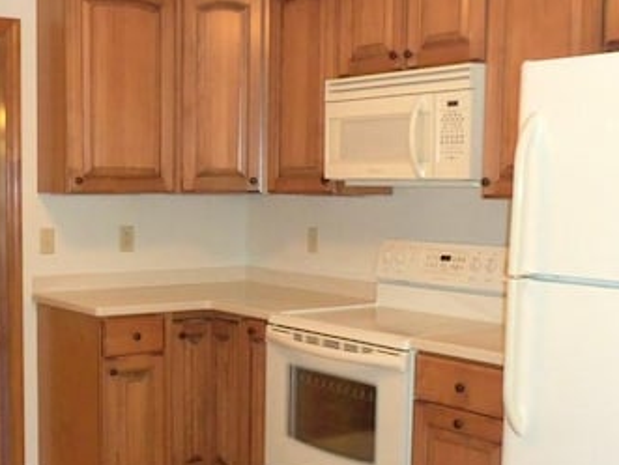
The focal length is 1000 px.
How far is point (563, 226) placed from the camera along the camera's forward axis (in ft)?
8.34

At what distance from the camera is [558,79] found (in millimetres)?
2559

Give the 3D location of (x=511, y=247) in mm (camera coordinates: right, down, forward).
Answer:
(516, 41, 2659)

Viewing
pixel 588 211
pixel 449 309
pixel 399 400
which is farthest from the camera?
pixel 449 309

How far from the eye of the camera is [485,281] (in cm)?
366

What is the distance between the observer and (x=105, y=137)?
160 inches

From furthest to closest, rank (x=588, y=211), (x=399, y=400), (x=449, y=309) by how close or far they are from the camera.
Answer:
(x=449, y=309) → (x=399, y=400) → (x=588, y=211)

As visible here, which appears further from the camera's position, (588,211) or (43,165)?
(43,165)

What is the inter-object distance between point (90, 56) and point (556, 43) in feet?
6.05

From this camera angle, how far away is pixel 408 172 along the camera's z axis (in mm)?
3533

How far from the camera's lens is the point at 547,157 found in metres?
2.57

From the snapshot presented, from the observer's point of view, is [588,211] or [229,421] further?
[229,421]

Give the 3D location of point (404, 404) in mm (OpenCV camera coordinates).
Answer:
(298, 542, 3175)

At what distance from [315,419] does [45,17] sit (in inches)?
78.5

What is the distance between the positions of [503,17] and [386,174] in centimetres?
66

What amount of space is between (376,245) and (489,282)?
0.68 meters

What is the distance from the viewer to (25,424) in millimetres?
4240

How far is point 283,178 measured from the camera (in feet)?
13.9

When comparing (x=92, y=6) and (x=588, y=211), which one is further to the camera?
(x=92, y=6)

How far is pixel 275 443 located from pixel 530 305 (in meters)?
1.43

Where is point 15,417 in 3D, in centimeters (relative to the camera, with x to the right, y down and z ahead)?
(-127, 80, 422)

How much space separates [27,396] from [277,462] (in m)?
1.24

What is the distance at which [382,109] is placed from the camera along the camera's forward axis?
12.0ft
